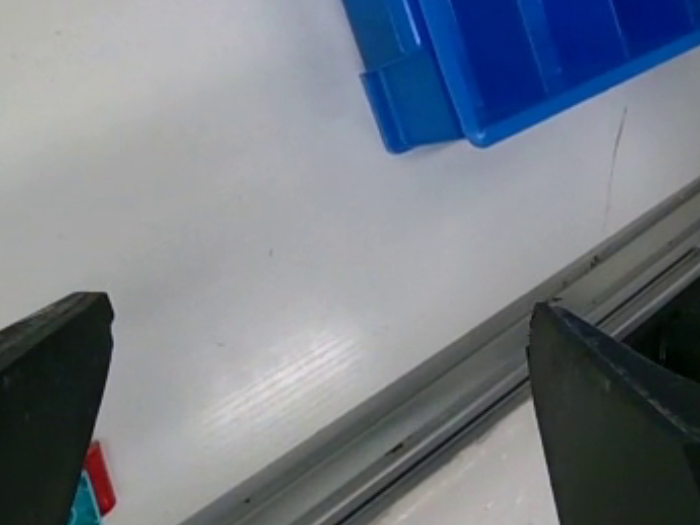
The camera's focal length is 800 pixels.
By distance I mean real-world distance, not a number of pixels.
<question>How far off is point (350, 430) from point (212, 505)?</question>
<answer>Approximately 9.8 cm</answer>
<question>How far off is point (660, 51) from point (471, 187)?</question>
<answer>Approximately 15.0 cm</answer>
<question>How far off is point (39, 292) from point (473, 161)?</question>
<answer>Approximately 29.0 cm</answer>
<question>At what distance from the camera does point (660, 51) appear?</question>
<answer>Approximately 51.2 cm</answer>
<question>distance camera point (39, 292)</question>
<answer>Approximately 38.7 cm</answer>
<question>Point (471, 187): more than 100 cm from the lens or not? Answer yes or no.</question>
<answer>No</answer>
